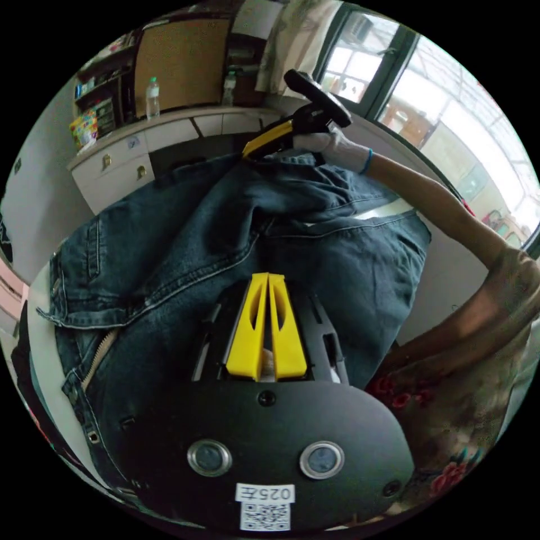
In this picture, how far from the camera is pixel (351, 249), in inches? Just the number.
12.5
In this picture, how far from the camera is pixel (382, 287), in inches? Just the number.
11.7
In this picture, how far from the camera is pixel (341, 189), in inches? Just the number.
15.2
